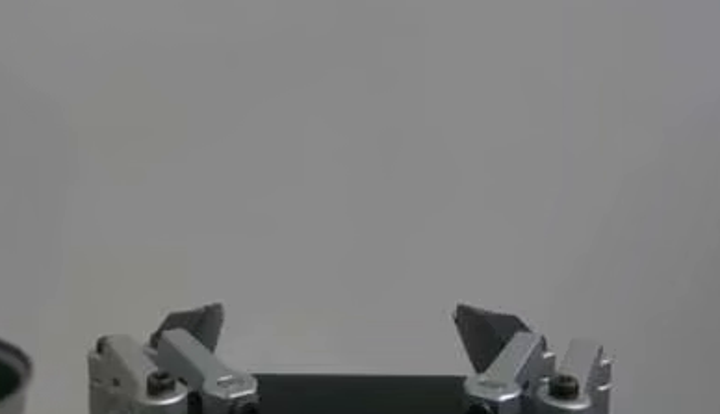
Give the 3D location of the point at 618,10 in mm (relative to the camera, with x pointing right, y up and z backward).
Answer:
(219, 168, -524)

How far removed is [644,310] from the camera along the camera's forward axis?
534 millimetres

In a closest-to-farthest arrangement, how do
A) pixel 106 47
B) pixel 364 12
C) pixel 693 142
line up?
1. pixel 693 142
2. pixel 364 12
3. pixel 106 47

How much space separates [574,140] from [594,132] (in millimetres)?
17

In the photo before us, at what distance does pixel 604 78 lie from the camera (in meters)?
0.530

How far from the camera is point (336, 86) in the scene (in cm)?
57.4

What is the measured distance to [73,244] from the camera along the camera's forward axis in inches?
25.23

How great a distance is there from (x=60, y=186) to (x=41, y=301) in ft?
0.424

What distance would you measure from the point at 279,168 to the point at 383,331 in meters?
0.183

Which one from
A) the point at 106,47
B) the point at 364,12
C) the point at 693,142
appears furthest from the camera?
the point at 106,47

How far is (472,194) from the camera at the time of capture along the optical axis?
0.556 meters

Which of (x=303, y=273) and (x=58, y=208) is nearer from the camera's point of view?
(x=303, y=273)

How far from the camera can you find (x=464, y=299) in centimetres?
56.1

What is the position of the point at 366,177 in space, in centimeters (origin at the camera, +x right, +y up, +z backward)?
(0.5, 2.8, -57.3)

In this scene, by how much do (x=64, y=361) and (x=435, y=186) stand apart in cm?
44.1

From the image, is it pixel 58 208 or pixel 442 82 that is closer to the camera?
pixel 442 82

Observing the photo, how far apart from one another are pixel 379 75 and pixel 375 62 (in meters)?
0.013

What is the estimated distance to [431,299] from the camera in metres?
0.567

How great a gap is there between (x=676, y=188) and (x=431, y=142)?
0.206 meters

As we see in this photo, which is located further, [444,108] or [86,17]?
[86,17]

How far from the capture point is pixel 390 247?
0.572 meters

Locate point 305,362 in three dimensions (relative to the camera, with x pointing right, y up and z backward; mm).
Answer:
(-54, -149, -591)

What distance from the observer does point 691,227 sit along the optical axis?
0.525 meters
